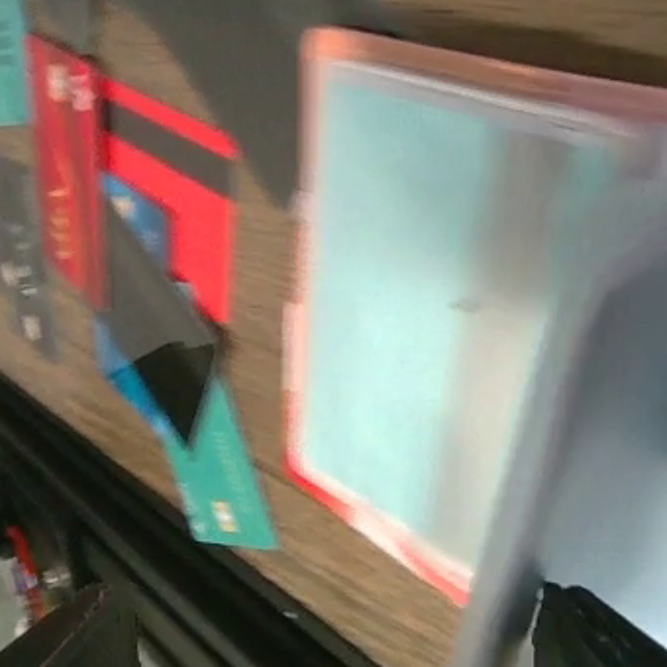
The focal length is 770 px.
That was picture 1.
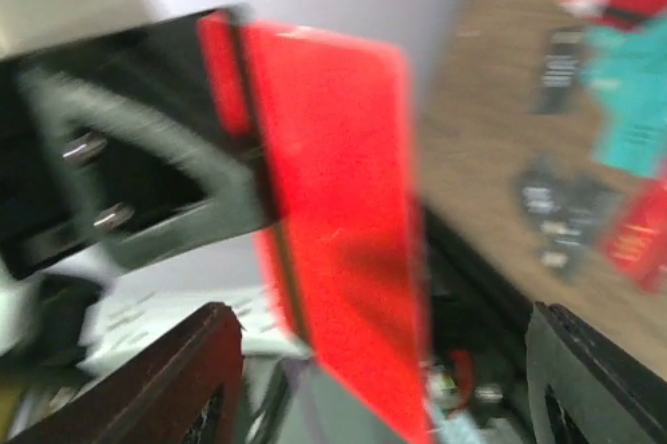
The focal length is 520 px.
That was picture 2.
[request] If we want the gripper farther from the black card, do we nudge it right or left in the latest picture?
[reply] Left.
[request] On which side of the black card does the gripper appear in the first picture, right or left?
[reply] Right.
